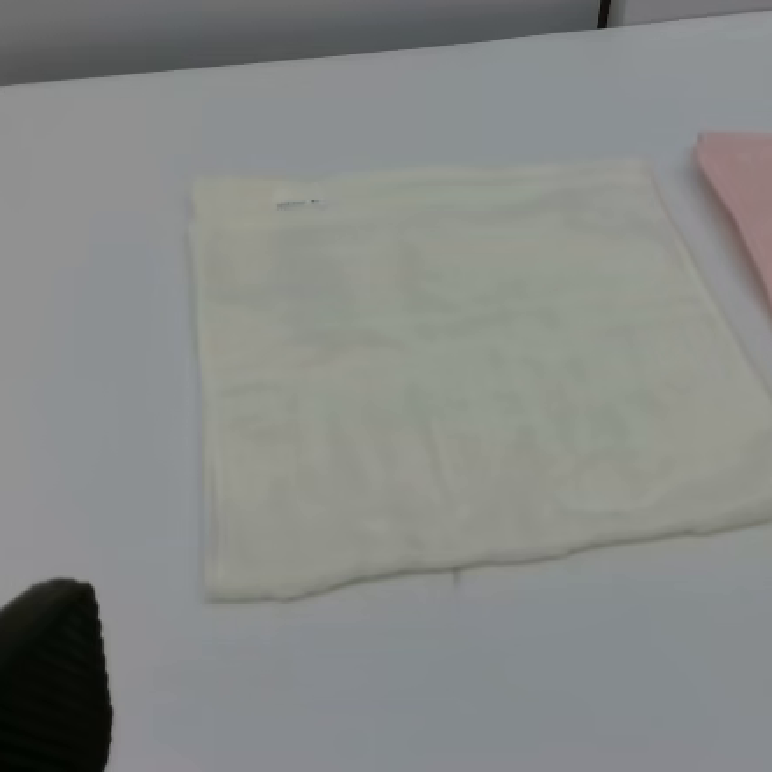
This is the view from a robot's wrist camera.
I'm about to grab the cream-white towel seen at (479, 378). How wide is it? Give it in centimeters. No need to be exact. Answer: approximately 25 centimeters
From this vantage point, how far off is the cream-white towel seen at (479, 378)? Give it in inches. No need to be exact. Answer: approximately 19 inches
